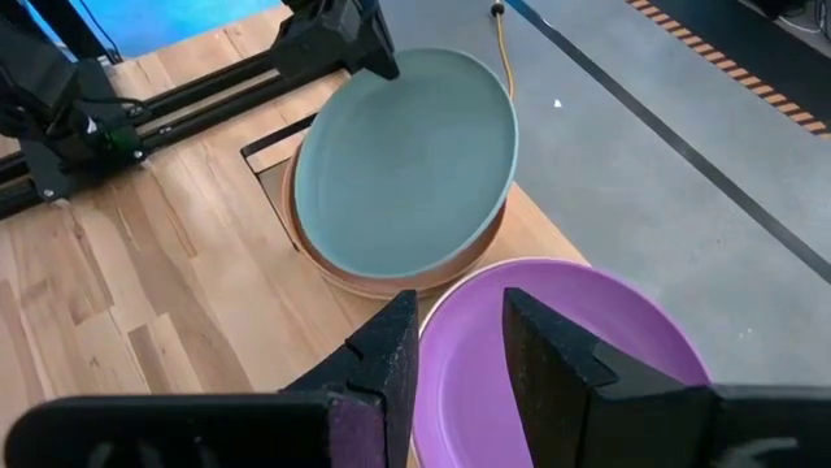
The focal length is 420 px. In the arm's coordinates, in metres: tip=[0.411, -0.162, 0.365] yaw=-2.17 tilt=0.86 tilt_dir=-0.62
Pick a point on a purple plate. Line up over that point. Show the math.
Purple plate: pixel (465, 424)
Going straight down, the gripper lands at: (432, 402)
Offset right in the picture ~ 0.023 m
Offset up in the picture ~ -0.014 m
Picture right, in the arm's axes = (cos(yaw), sin(yaw)) = (cos(-2.17), sin(-2.17)) = (-0.564, -0.826)
Picture up, in the arm's axes = (-sin(yaw), cos(yaw)) = (0.826, -0.564)
Move = offset right * picture right + offset up * picture up = 0.023 * (-0.564, -0.826) + (-0.014) * (0.826, -0.564) = (-0.025, -0.011) m
New position = tip + move = (0.411, -0.162) + (-0.025, -0.011) = (0.386, -0.173) m
Distance to move = sqrt((-0.025)**2 + (-0.011)**2) = 0.027 m
Lined up already (within 0.02 m)? 0.027 >= 0.02, so no
